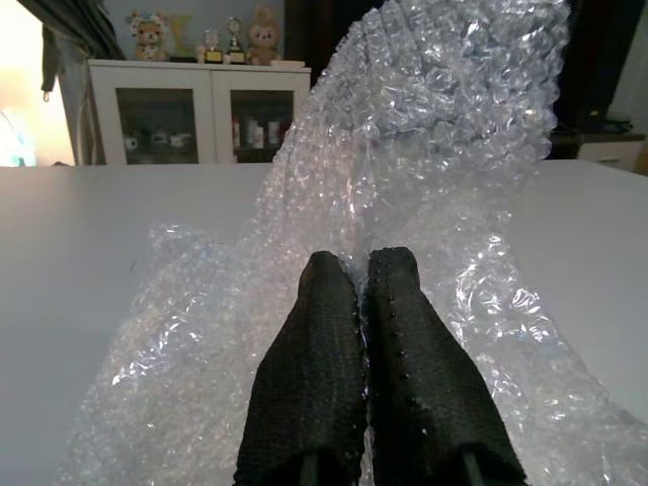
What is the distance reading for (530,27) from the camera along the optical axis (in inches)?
4.24

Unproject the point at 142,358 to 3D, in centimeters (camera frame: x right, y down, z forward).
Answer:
(-7.0, 4.6, 15.5)

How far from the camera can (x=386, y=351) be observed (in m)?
0.066

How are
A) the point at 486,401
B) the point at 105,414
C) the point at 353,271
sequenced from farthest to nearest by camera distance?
the point at 105,414 > the point at 353,271 > the point at 486,401

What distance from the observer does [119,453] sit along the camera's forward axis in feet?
0.452

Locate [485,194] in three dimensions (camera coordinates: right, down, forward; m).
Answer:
(0.046, -0.013, 0.117)

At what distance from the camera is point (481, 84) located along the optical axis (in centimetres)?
11.0

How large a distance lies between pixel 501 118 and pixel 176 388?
0.443 feet

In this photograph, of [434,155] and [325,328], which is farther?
[434,155]

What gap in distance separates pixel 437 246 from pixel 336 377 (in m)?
0.071

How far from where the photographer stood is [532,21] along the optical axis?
10.7cm

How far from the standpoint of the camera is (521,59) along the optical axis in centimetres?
10.9

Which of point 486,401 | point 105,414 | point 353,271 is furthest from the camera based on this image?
point 105,414

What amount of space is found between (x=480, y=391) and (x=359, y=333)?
0.021 m

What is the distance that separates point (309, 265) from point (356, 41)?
75 mm

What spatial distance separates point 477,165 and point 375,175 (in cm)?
2.9

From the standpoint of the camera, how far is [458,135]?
11.2 centimetres

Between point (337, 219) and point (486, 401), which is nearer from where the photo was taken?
point (486, 401)

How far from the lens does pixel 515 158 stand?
0.112m

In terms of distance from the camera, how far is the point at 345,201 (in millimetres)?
113

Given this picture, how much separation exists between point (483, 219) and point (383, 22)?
64 mm

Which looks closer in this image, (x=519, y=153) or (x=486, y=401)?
(x=486, y=401)

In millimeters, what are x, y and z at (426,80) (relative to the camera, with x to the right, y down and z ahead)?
(27, -43, 111)
